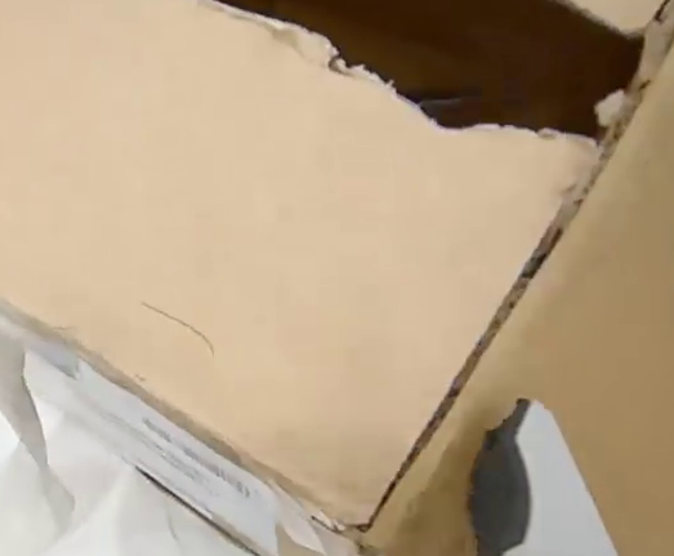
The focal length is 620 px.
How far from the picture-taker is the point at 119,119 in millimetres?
189

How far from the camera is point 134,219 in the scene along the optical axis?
0.172 m

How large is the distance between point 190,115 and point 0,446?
0.672ft

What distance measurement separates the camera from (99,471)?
280 millimetres

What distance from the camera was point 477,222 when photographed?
7.06 inches

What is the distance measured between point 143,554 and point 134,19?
0.221m

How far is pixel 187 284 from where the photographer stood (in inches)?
6.42

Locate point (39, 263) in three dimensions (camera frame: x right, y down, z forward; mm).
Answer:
(-82, -5, 163)

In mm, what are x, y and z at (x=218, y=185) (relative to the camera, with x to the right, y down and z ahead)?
(-33, -27, 179)

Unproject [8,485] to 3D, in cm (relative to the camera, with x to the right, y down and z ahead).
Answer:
(-16.1, 10.1, 27.2)

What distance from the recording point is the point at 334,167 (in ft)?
0.606

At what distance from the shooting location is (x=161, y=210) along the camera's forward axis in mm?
174

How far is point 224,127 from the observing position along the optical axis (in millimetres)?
190

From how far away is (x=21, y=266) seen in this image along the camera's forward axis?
162 millimetres
